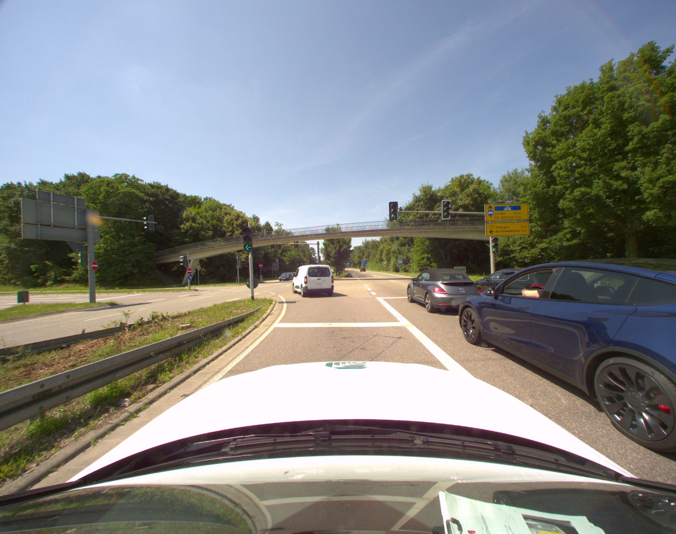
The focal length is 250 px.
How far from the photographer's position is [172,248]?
49.8 metres

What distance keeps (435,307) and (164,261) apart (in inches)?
1950

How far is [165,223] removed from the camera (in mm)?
48172

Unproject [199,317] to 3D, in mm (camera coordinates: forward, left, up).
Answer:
(7840, 4446, -1588)

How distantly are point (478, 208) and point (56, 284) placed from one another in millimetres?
64339

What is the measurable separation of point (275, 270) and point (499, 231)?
5783 cm

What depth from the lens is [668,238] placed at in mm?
16565

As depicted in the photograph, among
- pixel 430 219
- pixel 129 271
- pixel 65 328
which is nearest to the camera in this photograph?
pixel 65 328

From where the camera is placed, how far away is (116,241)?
1624 inches

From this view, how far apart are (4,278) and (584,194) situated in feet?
265

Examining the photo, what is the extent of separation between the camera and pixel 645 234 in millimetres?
19402

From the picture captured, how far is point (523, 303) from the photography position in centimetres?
363

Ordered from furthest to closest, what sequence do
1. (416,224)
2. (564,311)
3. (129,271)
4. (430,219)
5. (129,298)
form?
(129,271), (416,224), (430,219), (129,298), (564,311)

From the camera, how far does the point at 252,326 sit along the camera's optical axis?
22.0 feet

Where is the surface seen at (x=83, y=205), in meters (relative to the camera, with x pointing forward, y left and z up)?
(15.32, 15.69, 3.60)

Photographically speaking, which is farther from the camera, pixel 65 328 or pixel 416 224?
pixel 416 224

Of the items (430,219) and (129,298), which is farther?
(430,219)

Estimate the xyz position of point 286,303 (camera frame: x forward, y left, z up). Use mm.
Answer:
(11725, 2604, -1715)

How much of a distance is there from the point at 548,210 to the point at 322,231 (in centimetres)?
2579

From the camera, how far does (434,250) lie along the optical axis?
36596mm

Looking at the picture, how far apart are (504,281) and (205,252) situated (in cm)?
4485

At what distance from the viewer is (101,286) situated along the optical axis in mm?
39139

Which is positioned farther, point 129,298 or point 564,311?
point 129,298
